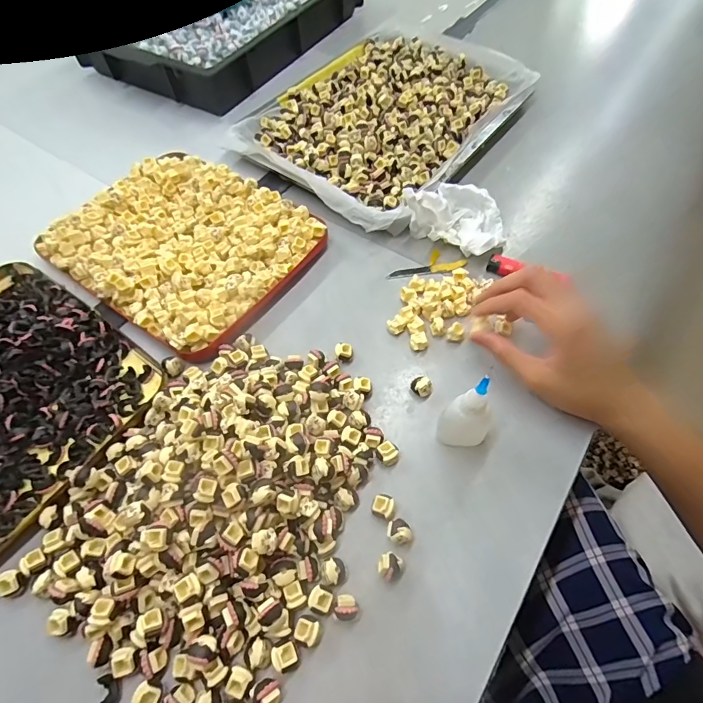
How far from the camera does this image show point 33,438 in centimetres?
32.6

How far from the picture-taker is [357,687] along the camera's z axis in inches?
10.11

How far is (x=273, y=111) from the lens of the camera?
0.536 m

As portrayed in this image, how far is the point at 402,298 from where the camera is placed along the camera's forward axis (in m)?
0.402

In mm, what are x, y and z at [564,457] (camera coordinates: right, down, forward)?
(161, 80, 321)

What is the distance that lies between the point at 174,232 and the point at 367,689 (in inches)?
16.83

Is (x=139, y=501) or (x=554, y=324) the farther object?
(x=554, y=324)

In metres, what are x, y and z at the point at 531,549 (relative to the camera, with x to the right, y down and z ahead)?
(0.123, 0.135, 0.291)

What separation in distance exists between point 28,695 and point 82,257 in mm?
343

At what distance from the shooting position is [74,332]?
37.4 cm

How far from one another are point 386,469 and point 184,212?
0.345 m

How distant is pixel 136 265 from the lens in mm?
400

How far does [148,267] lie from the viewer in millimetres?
402

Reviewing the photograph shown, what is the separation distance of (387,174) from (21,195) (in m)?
0.455

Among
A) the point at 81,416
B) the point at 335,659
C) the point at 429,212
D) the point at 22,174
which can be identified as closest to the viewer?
the point at 335,659

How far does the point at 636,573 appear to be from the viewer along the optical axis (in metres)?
0.382

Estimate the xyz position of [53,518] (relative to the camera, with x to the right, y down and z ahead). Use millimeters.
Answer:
(-210, 117, 299)

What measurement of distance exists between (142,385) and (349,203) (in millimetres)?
267

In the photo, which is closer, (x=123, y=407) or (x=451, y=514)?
(x=451, y=514)

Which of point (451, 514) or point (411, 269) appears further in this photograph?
point (411, 269)

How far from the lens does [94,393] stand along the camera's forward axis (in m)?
0.345

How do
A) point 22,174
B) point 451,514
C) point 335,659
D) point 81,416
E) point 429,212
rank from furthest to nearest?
point 22,174 > point 429,212 > point 81,416 > point 451,514 > point 335,659

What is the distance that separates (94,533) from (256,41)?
0.611 metres
